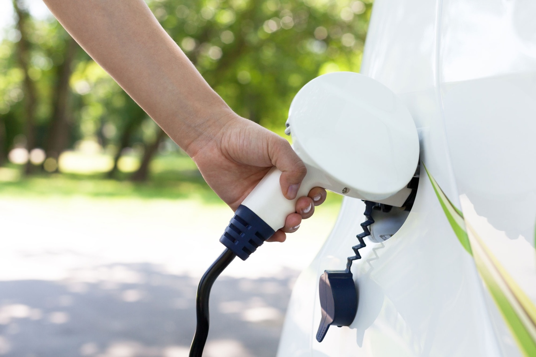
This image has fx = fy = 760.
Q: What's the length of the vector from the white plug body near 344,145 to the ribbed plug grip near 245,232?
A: 15.5 centimetres
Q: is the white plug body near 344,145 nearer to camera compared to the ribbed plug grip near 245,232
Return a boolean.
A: True
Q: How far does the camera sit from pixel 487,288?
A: 49.0 centimetres
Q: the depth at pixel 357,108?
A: 58.4 centimetres
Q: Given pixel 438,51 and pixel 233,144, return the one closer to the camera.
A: Pixel 438,51
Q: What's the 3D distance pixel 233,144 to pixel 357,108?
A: 22.9 centimetres
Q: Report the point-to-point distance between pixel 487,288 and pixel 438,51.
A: 18.9 centimetres
